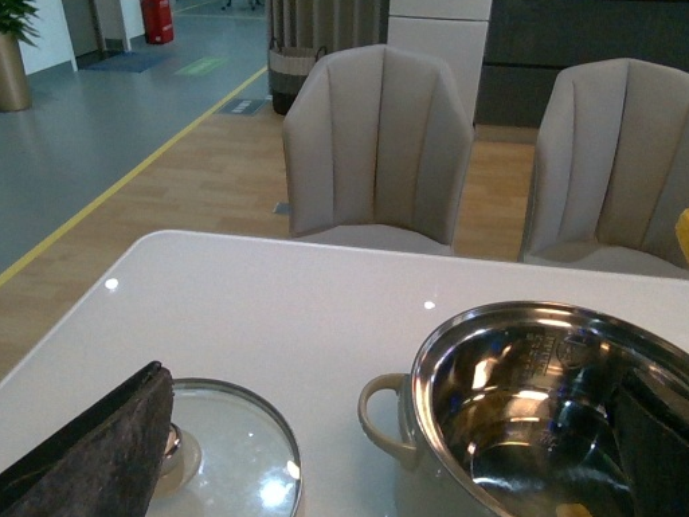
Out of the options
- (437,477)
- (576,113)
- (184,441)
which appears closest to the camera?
(437,477)

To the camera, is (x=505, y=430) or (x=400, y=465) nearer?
(x=400, y=465)

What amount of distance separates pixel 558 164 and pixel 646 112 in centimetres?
27.3

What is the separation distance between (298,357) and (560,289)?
394mm

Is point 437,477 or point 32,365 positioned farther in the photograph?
point 32,365

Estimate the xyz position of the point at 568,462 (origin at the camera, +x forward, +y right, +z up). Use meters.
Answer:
(0.441, 0.187, -0.170)

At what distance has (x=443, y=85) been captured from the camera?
4.468 ft

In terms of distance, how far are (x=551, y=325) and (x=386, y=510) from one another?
0.212 m

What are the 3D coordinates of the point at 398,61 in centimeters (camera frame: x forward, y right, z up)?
(140.3, 14.0, 51.3)

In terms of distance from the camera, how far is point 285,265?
2.620ft

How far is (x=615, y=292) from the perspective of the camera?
76.2cm

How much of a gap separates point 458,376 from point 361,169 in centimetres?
110.1

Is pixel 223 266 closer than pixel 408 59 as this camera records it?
Yes

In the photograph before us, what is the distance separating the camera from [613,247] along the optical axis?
4.810 feet

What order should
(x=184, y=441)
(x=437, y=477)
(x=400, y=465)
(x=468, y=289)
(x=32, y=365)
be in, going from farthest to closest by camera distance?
(x=468, y=289) > (x=32, y=365) > (x=184, y=441) > (x=400, y=465) > (x=437, y=477)

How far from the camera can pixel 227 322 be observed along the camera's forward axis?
678mm

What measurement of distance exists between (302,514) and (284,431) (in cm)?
8.4

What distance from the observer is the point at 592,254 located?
56.37 inches

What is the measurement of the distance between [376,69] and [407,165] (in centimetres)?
26.5

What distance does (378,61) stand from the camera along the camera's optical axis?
1.416m

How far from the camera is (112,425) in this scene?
0.079 metres

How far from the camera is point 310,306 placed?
71.4 cm

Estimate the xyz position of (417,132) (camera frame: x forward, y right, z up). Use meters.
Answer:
(1.422, 0.191, 0.332)
